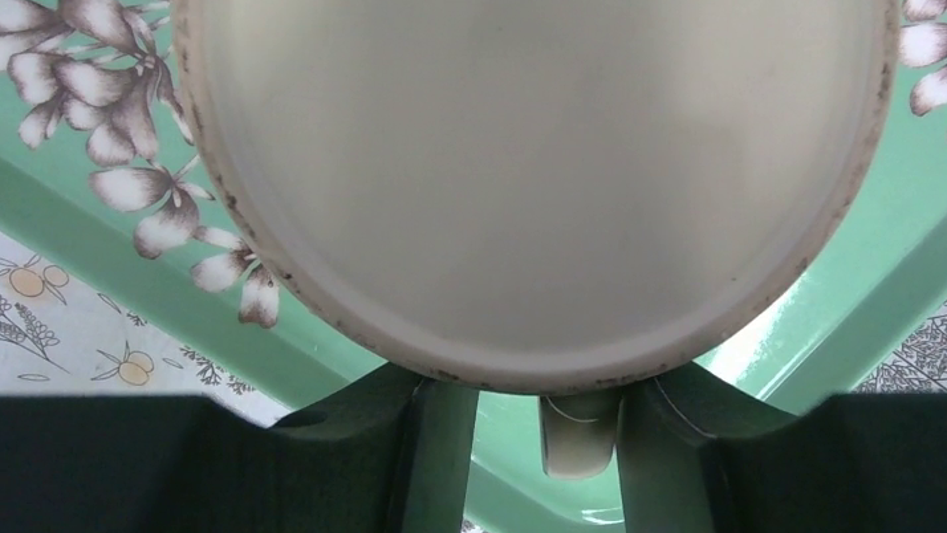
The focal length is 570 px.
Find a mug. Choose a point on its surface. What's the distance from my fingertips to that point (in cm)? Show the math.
Where the fingertips would meet: at (546, 307), depth ≈ 14.9 cm
Mug: at (533, 110), depth ≈ 7.9 cm
Forward = object depth - fingertip depth = 7.9 - 14.9 = -7.0 cm
Right of the fingertips ≈ -0.1 cm
Down from the fingertips ≈ -3.6 cm
Straight-line distance = √(forward² + right² + down²) = √((-7.0)² + (-0.1)² + (-3.6)²) = 7.9 cm
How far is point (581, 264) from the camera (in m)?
0.084
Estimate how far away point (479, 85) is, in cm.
7.8
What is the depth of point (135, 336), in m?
0.210
